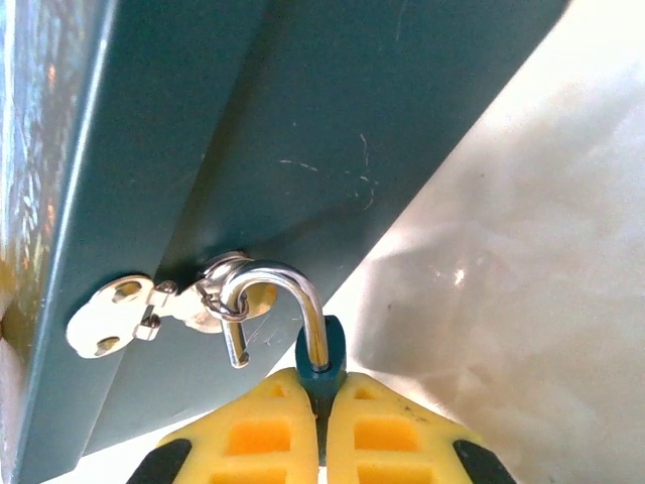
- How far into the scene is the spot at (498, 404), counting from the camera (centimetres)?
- Looking through the camera, the spot at (498, 404) is about 9 cm away.
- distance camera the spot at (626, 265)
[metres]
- The spot at (626, 265) sits 0.07 m from the camera.
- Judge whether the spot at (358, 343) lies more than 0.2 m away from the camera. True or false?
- false
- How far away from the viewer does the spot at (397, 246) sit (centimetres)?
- The depth of the spot at (397, 246) is 10 cm.
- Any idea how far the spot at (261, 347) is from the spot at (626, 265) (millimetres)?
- The spot at (261, 347) and the spot at (626, 265) are 95 mm apart.
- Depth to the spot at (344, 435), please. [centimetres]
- The range from the camera to the spot at (344, 435) is 7 cm.
